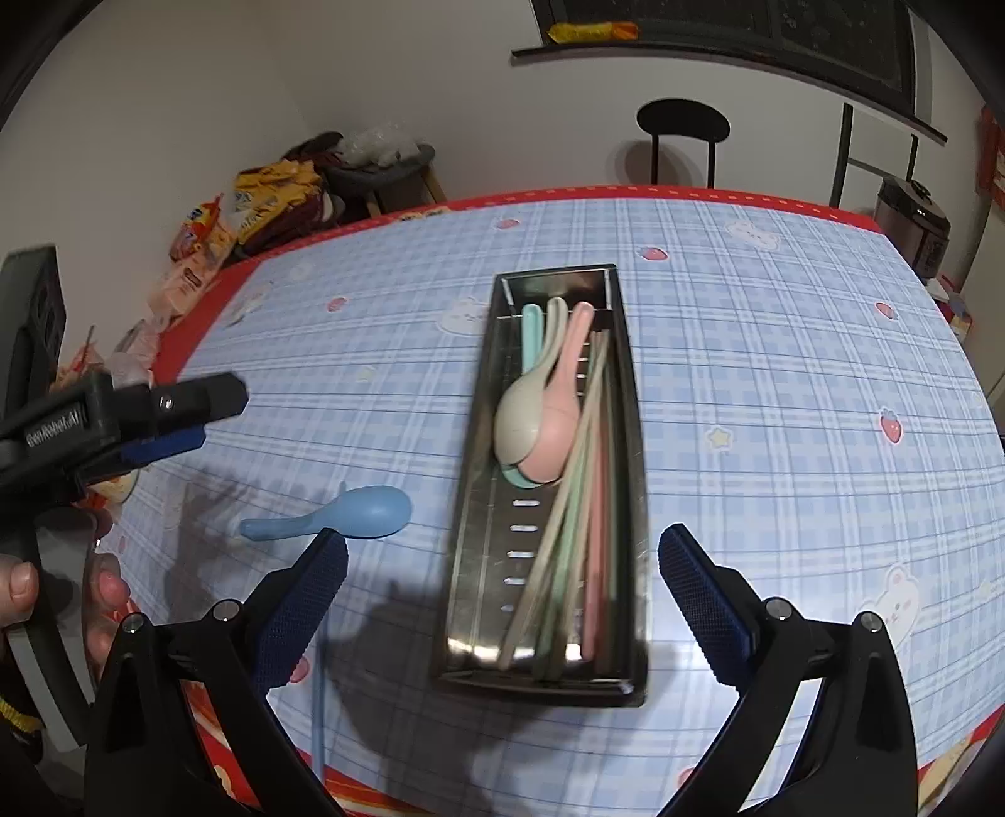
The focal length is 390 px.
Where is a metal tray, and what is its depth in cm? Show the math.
Pixel: (490, 551)
Opposite edges: (460, 481), (645, 487)
Apparent span = sqrt((645 - 460)**2 + (487 - 481)**2) = 185 px
Real span ~ 9.4 cm
Depth = focal length * real span / apparent span = 390 * 9.4 / 185 = 19.8 cm
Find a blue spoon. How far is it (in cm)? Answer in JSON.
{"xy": [371, 511], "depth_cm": 23.1}
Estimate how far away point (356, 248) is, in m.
0.50
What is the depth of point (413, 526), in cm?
23.7
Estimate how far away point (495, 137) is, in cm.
97.9
